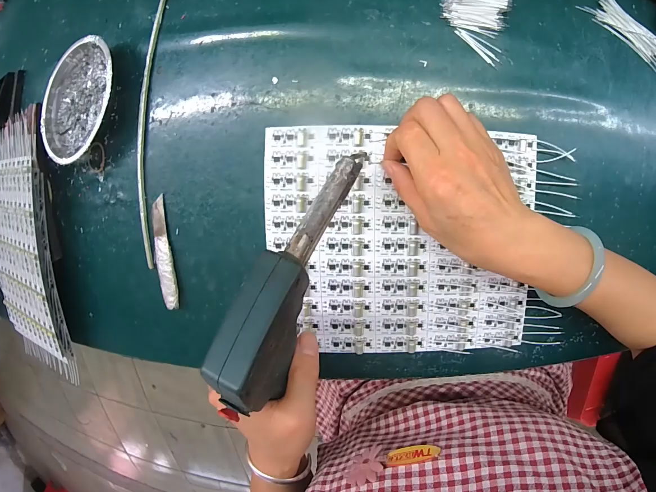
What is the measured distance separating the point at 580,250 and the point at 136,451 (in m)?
2.26

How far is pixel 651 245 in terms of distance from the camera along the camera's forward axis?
24.5 cm

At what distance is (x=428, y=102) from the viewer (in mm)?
215

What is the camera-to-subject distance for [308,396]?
0.21 metres

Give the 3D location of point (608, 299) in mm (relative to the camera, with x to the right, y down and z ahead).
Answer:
(213, 46, 201)

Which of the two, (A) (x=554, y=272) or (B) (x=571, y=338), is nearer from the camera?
(A) (x=554, y=272)

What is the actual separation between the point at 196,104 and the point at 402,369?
309 millimetres

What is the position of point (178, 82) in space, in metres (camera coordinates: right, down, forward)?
(-0.150, -0.147, 0.280)

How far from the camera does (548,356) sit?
28.4 centimetres

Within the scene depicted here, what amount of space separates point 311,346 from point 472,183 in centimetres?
15.0

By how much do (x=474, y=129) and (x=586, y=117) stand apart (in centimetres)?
14.1

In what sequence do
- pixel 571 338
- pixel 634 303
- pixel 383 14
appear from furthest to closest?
pixel 571 338, pixel 383 14, pixel 634 303

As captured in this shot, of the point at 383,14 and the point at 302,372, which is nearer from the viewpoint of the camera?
the point at 302,372

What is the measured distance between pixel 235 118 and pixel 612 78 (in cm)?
36.1

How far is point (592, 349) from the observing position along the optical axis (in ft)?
0.91

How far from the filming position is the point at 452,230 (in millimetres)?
215

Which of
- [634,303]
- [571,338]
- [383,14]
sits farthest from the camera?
[571,338]

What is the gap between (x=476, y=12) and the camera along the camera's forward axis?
0.746 ft

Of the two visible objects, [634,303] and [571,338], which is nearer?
[634,303]

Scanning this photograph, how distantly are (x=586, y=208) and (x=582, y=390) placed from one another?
1.848ft

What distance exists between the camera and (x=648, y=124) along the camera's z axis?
224 mm

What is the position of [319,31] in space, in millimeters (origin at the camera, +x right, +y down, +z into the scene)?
(-17, -179, 255)

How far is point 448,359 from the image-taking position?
299mm
